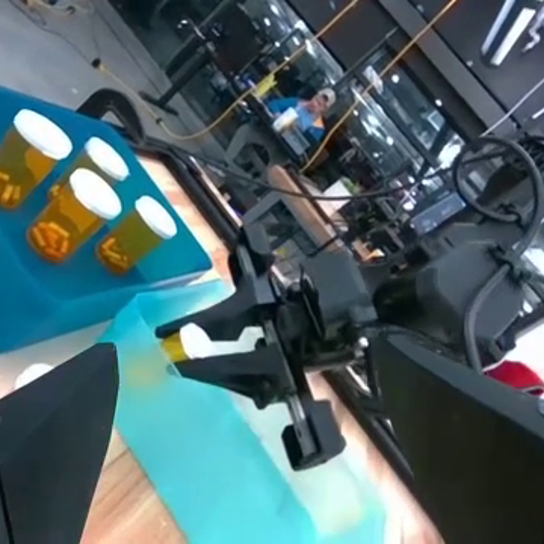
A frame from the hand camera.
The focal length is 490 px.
> Does aligning the hand with the blue bin at (20, 299) involve moving right? (Y/N)
N.
> How distant is the round white cap at (154, 213) from the gripper fingertips?
35.3 centimeters.
> After a 40 centimeters push forward along its pointing axis, is the end effector still shy of the blue bin at (20, 299)? (Y/N)
N.
